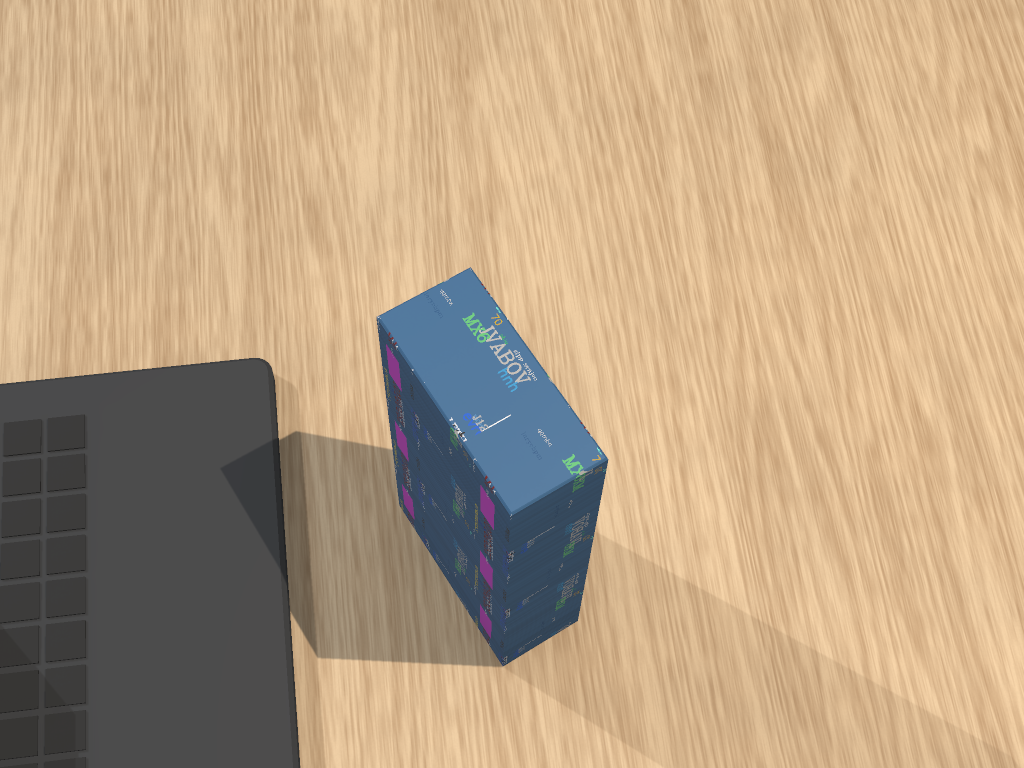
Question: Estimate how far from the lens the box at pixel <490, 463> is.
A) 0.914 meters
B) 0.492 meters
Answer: B

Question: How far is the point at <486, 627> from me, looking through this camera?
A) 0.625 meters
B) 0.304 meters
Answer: A

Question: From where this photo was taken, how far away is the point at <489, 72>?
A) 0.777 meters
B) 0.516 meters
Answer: A

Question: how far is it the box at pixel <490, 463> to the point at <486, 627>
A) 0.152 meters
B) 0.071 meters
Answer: A

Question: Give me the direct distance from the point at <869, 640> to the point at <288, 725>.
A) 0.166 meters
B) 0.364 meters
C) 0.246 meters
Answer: C

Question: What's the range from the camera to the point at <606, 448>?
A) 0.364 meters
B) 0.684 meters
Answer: B

